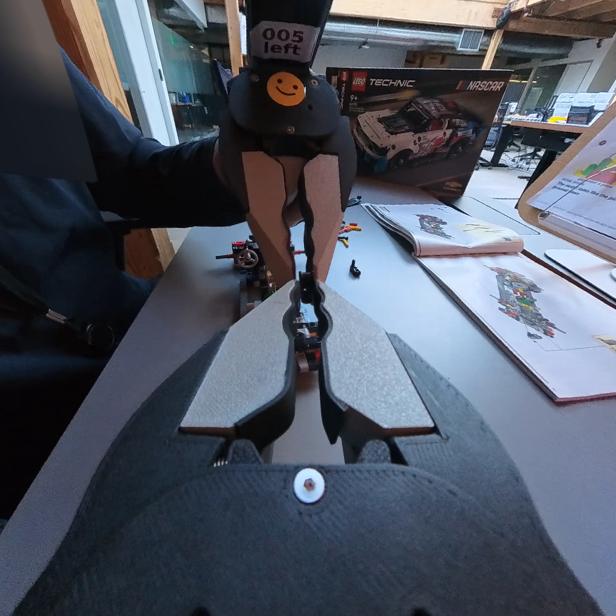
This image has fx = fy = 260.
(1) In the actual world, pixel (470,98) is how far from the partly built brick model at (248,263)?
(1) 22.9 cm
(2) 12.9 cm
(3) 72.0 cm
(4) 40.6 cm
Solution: 3
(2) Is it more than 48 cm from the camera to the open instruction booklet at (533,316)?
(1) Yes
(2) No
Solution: 2
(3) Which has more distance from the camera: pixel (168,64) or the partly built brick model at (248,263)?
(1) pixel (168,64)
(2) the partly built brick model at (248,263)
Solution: 1
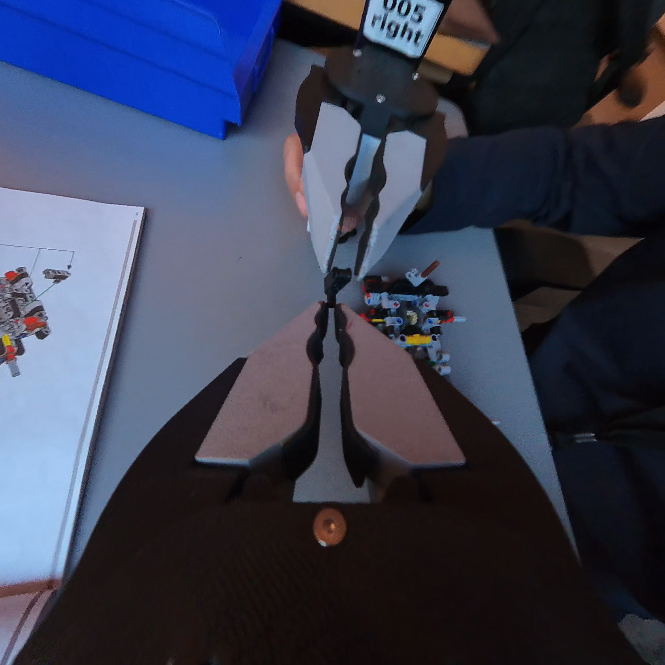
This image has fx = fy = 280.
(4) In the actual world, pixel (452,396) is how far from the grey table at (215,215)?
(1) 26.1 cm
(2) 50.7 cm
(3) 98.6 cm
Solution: 1
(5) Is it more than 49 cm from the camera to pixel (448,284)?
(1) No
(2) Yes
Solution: 1
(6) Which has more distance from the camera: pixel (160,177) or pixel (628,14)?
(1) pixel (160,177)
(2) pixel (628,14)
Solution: 2
